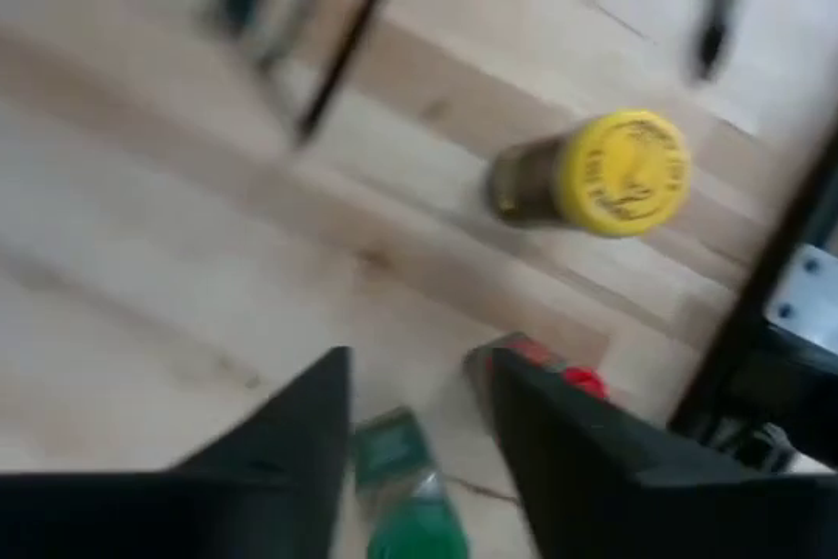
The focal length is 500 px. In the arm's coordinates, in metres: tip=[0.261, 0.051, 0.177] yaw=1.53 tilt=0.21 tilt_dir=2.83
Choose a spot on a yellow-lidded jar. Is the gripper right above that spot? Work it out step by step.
Yellow-lidded jar: pixel (616, 171)
Spot straight below the gripper: (378, 264)
Error right in the picture ≈ 0.084 m
Error up in the picture ≈ 0.047 m
Picture right, in the arm's axes = (cos(yaw), sin(yaw)) = (cos(1.53), sin(1.53)) = (0.041, 0.999)
Picture up, in the arm's axes = (-sin(yaw), cos(yaw)) = (-0.999, 0.041)
Move = error right · picture right + error up · picture up = 0.084 · (0.041, 0.999) + 0.047 · (-0.999, 0.041) = (-0.044, 0.086) m
New position = tip + move = (0.261, 0.051) + (-0.044, 0.086) = (0.217, 0.137) m
Distance to move = √((-0.044)² + 0.086²) = 0.097 m
Lined up (within 0.02 m)? 0.097 ≥ 0.02, so no
